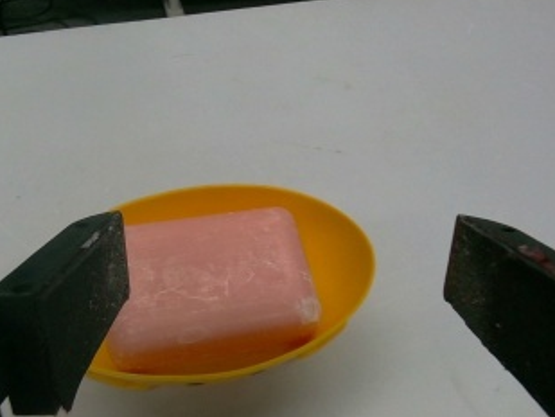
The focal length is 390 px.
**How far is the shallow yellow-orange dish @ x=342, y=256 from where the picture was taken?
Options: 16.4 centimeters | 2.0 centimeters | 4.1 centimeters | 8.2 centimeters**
16.4 centimeters

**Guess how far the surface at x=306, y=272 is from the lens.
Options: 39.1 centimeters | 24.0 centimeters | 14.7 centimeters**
14.7 centimeters

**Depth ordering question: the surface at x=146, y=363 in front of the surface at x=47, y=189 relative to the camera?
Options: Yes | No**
Yes

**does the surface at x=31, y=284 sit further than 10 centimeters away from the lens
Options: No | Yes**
No

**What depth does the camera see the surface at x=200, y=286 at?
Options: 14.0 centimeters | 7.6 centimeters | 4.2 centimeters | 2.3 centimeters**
14.0 centimeters

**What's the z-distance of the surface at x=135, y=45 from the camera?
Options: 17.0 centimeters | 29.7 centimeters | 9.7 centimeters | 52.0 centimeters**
29.7 centimeters

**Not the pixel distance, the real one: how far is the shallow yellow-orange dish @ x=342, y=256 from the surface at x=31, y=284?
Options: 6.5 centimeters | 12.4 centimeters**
12.4 centimeters

